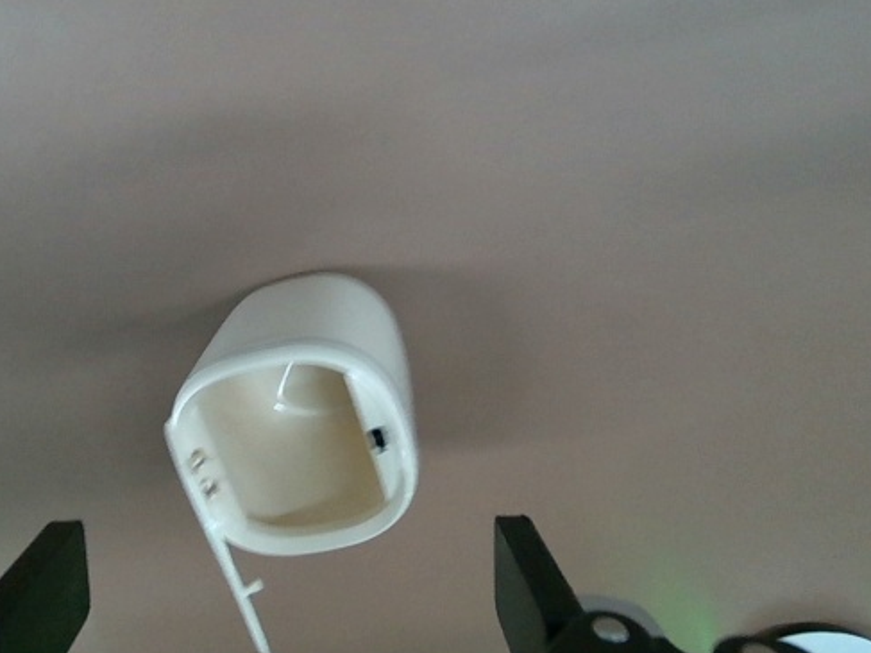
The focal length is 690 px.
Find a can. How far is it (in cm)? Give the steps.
Pixel: (338, 317)
Opposite edges: (242, 300), (353, 544)
Size in pixels = sqrt((353 - 242)**2 + (544 - 300)**2) = 268 px
Physical size ~ 16.2 cm
Depth = focal length * physical size / size in pixels = 690 * 16.2 / 268 = 41.7 cm
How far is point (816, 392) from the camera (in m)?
0.48
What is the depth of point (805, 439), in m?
0.50
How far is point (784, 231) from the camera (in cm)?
44.4
